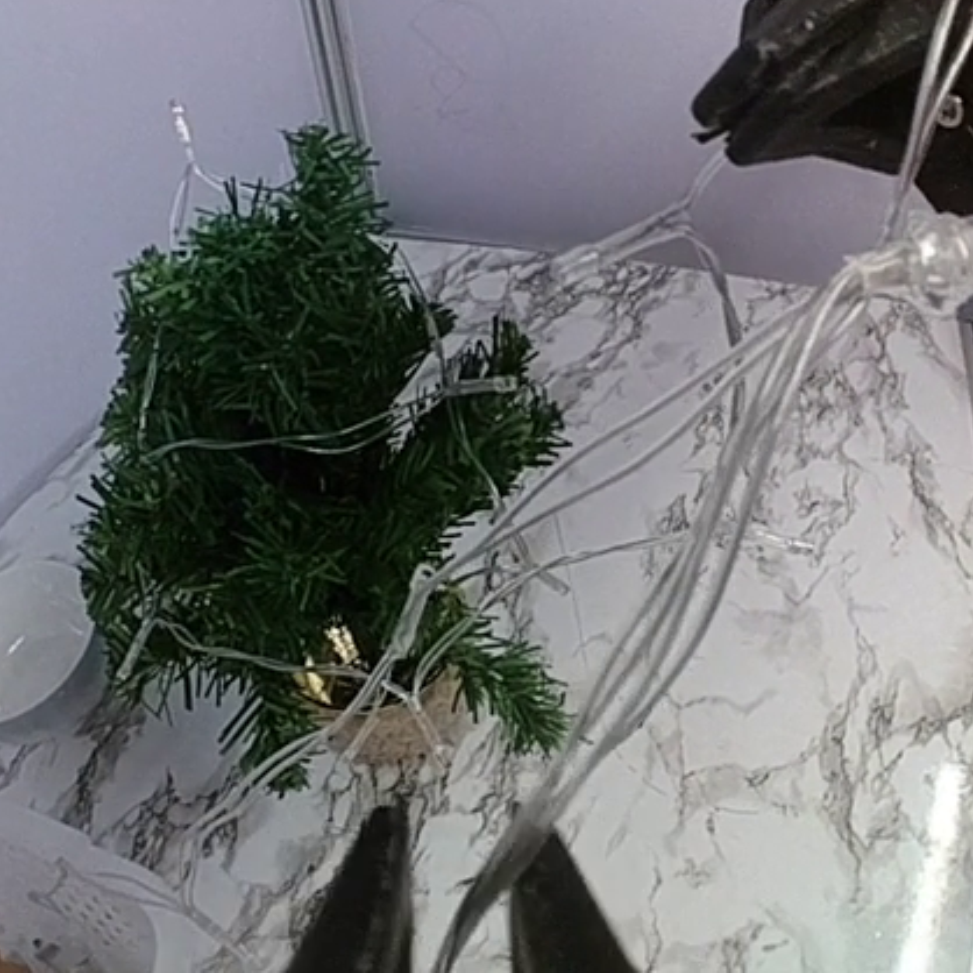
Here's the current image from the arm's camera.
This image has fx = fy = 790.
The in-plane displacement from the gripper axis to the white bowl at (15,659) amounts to 0.277 meters left and 0.222 meters down.
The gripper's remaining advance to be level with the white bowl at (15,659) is 0.266 meters.
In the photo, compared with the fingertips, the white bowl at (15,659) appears higher.
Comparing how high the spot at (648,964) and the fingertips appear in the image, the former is lower.
